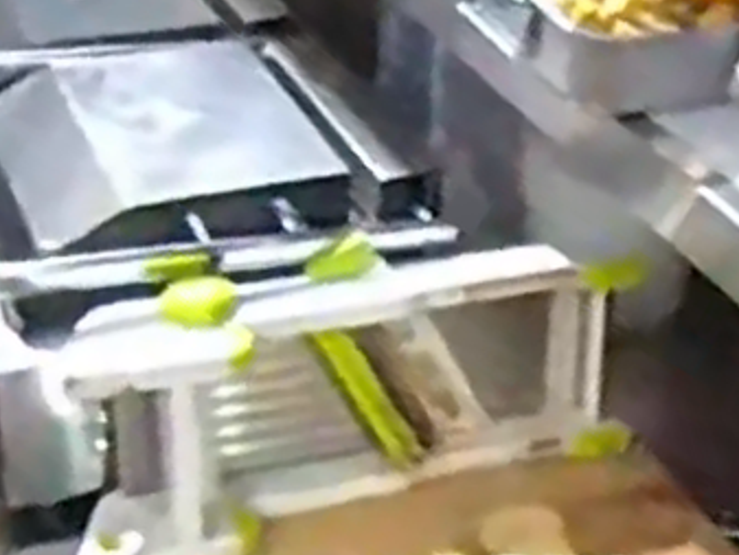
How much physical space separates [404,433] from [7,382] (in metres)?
0.244

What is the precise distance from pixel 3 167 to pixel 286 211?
18.1 cm

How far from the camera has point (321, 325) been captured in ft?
2.826

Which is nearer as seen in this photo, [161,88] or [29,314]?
[29,314]

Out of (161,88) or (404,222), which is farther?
(161,88)

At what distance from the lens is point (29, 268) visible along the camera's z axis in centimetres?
84.5

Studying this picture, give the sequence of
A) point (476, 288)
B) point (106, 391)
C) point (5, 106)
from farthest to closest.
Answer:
point (5, 106)
point (476, 288)
point (106, 391)

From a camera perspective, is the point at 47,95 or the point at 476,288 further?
the point at 47,95

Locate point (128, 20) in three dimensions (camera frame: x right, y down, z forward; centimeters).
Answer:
(-18.1, -19.3, 107.7)

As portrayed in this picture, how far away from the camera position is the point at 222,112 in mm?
972

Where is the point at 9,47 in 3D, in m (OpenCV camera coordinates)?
(-0.254, -0.162, 1.015)

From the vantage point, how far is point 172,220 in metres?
0.865

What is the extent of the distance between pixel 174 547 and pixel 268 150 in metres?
0.259

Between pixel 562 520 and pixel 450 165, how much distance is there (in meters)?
0.429

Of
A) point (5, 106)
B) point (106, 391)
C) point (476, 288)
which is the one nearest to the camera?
point (106, 391)

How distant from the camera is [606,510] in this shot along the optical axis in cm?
91.7

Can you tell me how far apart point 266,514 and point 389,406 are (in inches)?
4.03

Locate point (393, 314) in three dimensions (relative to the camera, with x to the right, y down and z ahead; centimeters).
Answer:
(1.5, 2.3, 86.8)

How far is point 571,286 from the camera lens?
2.963 feet

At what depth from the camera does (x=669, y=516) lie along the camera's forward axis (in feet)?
3.006

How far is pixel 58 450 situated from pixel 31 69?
289mm

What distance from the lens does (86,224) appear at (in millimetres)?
862

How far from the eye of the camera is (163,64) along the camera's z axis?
1.029 meters
